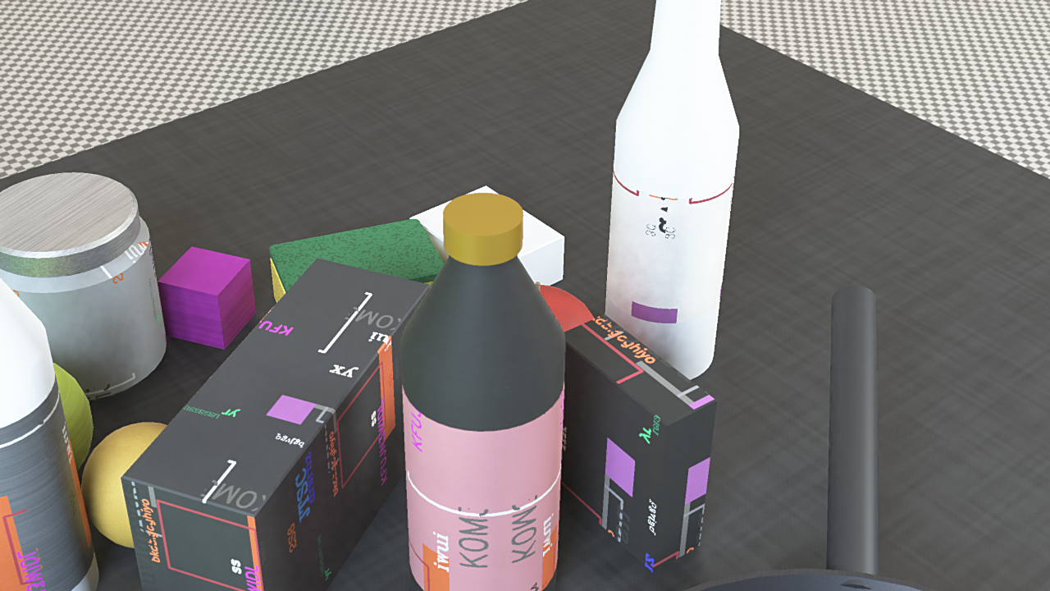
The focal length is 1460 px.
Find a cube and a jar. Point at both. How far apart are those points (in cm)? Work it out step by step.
Cube: pixel (207, 297), depth ≈ 76.9 cm
Jar: pixel (85, 277), depth ≈ 70.5 cm
Gap across the image ≈ 4.6 cm
Depth gap = 76.9 - 70.5 = 6.4 cm
Straight-line distance = sqrt(gap across the image^2 + depth gap^2) = sqrt(4.6^2 + 6.4^2) = 7.9 cm
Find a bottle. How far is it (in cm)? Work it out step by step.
Location: (483, 412)
Opposite edges: (403, 391), (563, 391)
Size in pixels = 563 - 403 = 160 px
Real size ≈ 6.3 cm
Depth = focal length * real size / size in pixels = 1460 * 6.3 / 160 = 57.5 cm
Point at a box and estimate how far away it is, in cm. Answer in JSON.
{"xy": [280, 444], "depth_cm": 59.1}
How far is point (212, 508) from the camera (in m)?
0.564
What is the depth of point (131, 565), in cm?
65.7
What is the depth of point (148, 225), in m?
0.884
